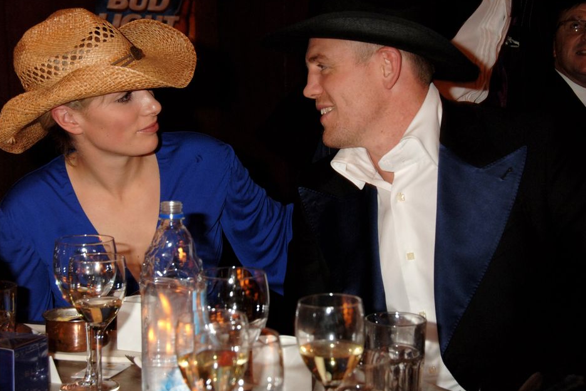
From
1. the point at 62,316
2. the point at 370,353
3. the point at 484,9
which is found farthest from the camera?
the point at 484,9

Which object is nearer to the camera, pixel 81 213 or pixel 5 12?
pixel 81 213

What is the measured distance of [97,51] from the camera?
6.53 ft

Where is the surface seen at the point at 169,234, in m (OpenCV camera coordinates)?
(-0.24, 0.07, 1.33)

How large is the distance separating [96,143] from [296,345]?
1.30m

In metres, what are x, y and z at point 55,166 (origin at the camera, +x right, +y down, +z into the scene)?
(-0.81, -0.10, 2.34)

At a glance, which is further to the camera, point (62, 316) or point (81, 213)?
point (81, 213)

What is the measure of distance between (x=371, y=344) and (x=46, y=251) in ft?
4.66

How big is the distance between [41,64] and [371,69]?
955 mm

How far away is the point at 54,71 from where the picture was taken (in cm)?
199

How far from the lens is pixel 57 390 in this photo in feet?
4.19

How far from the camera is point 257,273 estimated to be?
1199mm

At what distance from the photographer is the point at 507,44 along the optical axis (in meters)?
3.53

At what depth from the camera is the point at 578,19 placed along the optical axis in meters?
3.99

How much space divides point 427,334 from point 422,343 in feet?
2.13

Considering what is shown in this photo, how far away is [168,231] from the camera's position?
1.31 metres

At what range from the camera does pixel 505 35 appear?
9.79ft

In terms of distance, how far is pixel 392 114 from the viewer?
1969mm

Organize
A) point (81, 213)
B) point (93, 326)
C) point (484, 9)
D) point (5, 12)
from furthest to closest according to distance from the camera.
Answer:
point (5, 12) > point (484, 9) > point (81, 213) > point (93, 326)

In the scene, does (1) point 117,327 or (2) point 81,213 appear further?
(2) point 81,213

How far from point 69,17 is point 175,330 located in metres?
1.33

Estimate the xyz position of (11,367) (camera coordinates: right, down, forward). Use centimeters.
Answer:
(-49, 30, 120)

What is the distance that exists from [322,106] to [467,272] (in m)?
0.66
